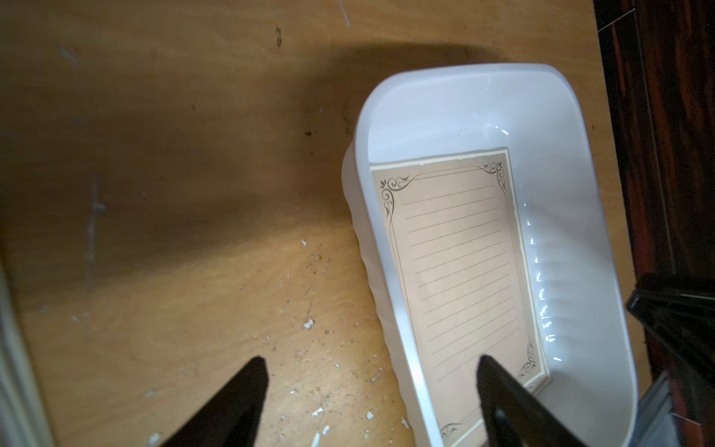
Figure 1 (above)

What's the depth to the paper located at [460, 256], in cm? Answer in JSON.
{"estimate_cm": 25}

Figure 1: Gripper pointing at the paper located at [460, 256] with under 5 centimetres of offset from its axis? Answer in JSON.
{"estimate": false}

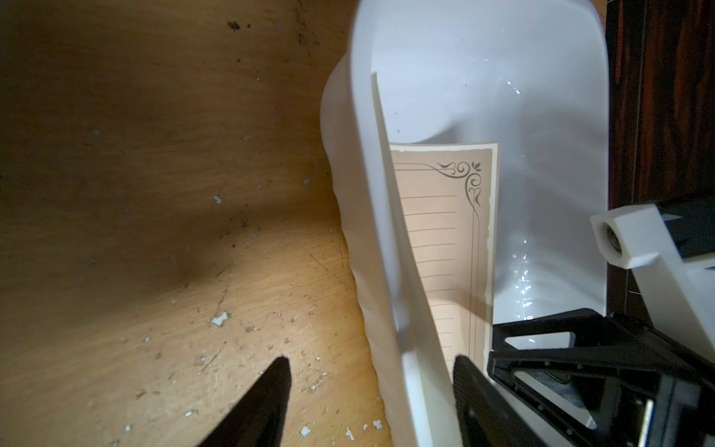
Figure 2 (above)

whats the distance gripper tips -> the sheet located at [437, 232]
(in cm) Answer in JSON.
{"estimate_cm": 13}

